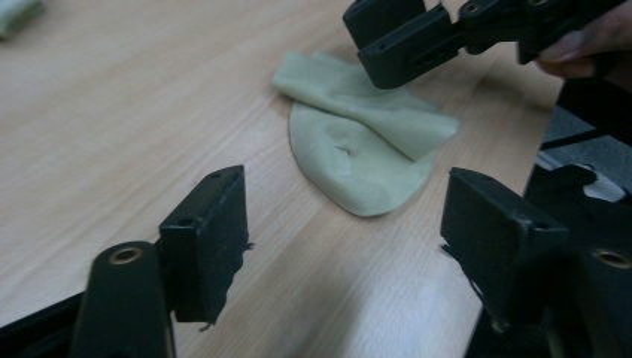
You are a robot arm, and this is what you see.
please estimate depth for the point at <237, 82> Looking through the camera, the point at <237, 82> is about 175 millimetres away.
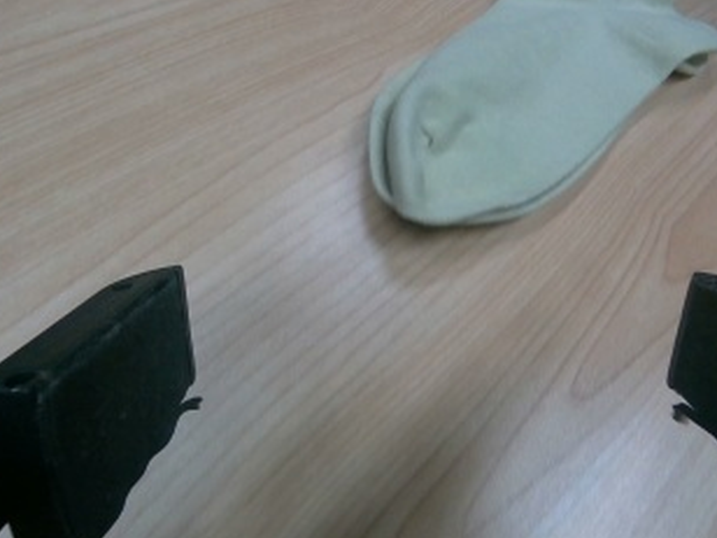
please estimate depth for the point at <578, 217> Looking through the camera, the point at <578, 217> is about 174 millimetres away.
